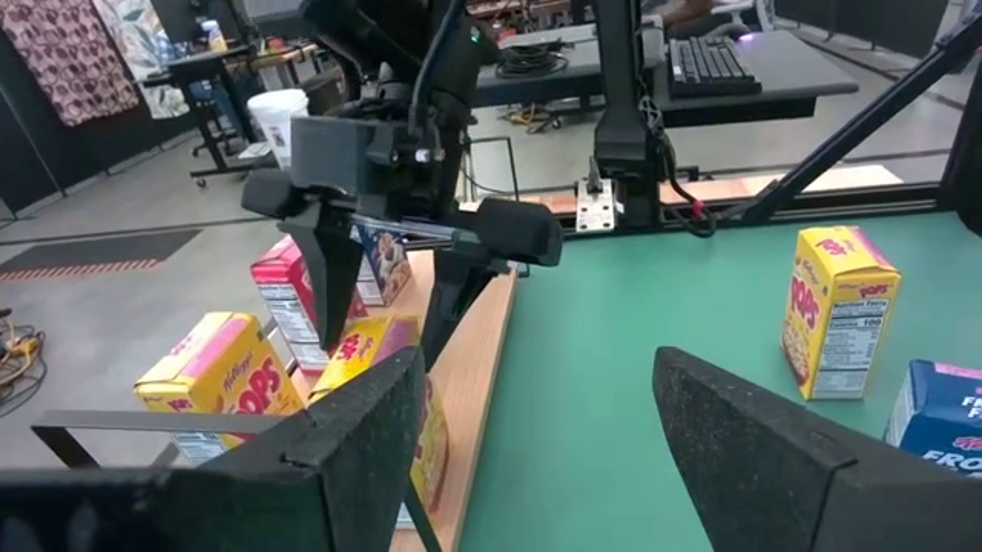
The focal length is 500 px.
- Should the camera swing right or left to bring the blue box at (936,419) toward the centre of the view?
1) right
2) left
- 1
- Suppose the picture is rotated 270 degrees clockwise. Is the yellow cereal box at (844,278) then in the top or bottom half?
1) top
2) bottom
- 1
